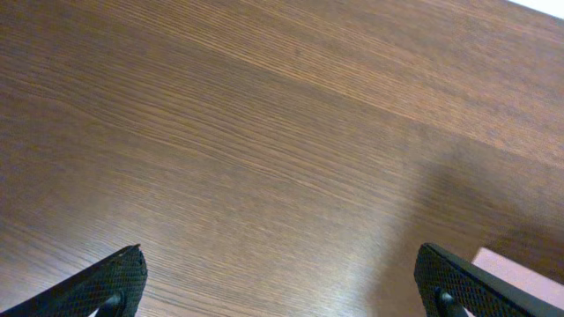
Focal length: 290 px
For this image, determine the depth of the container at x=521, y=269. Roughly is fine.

299 mm

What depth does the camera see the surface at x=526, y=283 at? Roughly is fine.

294 mm

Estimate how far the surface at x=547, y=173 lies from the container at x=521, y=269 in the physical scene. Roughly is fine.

107 mm

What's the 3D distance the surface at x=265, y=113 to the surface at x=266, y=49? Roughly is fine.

65 mm

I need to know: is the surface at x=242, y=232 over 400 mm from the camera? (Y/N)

N

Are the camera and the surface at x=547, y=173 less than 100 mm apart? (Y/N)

N

